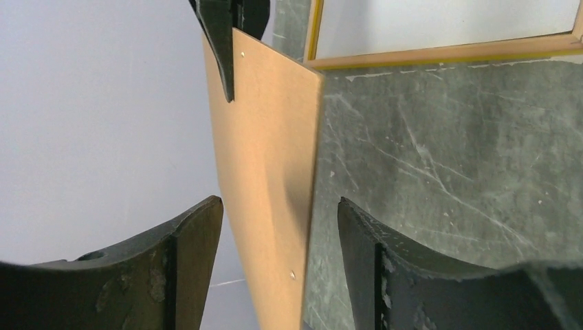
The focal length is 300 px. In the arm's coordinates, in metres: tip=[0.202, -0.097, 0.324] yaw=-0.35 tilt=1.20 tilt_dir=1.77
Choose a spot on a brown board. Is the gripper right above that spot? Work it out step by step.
Brown board: at (266, 125)
Spot straight below the gripper: (293, 200)
Error right in the picture ≈ -0.030 m
Error up in the picture ≈ 0.043 m
Picture right, in the arm's axes = (cos(yaw), sin(yaw)) = (cos(-0.35), sin(-0.35)) = (0.939, -0.343)
Picture up, in the arm's axes = (-sin(yaw), cos(yaw)) = (0.343, 0.939)
Move = error right · picture right + error up · picture up = -0.030 · (0.939, -0.343) + 0.043 · (0.343, 0.939) = (-0.013, 0.051) m
New position = tip + move = (0.202, -0.097) + (-0.013, 0.051) = (0.189, -0.046) m
Length of the move = √((-0.013)² + 0.051²) = 0.053 m
Lined up (within 0.02 m)? 0.053 ≥ 0.02, so no
